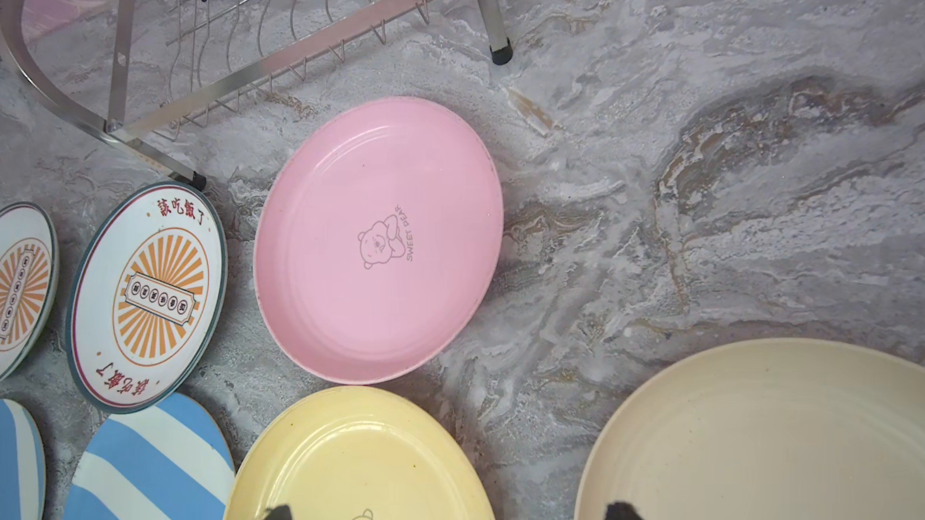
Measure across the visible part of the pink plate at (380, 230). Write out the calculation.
Real size ≈ 20.0 cm
Edge pixels: (306, 369), (450, 111)
Size in pixels = √((450 - 306)² + (369 - 111)²) = 295 px
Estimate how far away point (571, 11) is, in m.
0.29
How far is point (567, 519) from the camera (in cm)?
22.8
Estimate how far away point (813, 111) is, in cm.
22.7
